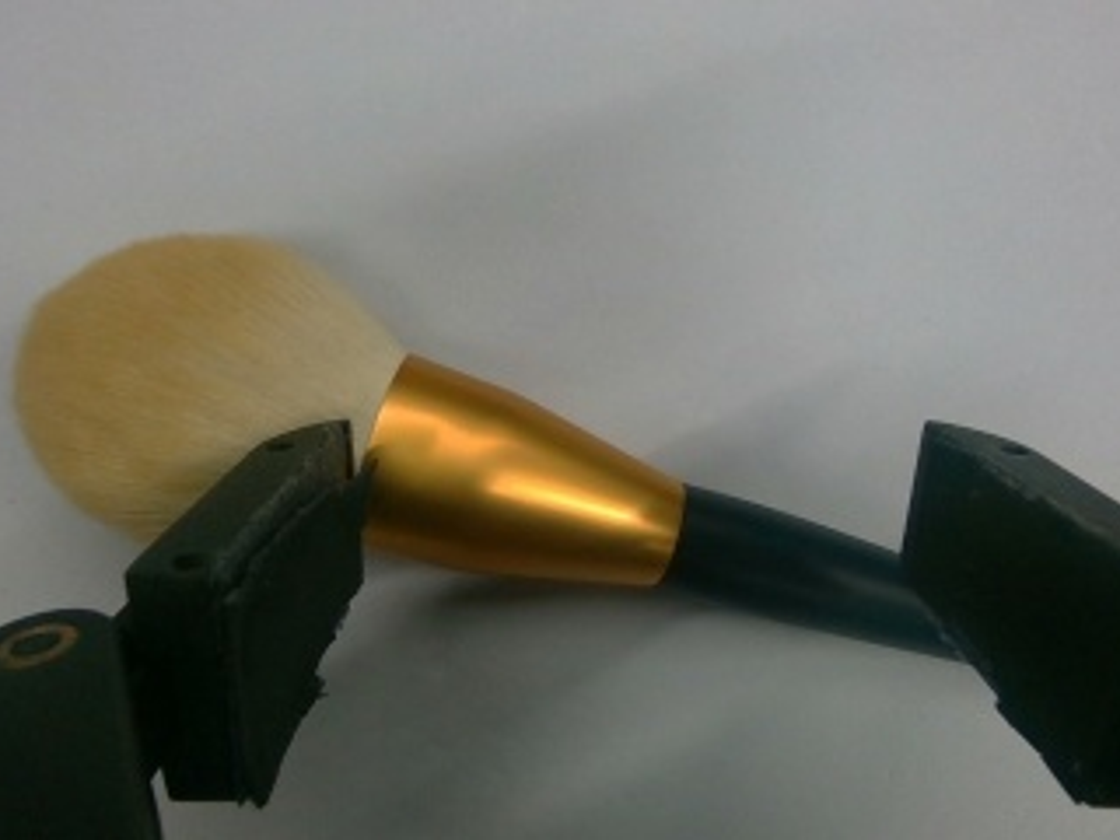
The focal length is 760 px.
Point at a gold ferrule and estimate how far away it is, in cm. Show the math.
Position in the image: (509, 498)
Edges: (373, 444), (672, 543)
Apparent span = √((672 − 373)² + (543 − 444)²) = 315 px
Actual span ≈ 4.1 cm
Distance = focal length × actual span ÷ apparent span = 760 × 4.1 ÷ 315 = 9.9 cm
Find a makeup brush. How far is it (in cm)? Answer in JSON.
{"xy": [197, 348], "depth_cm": 10.8}
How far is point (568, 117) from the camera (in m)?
0.151
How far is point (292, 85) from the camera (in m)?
0.148
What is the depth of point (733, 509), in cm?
10.3
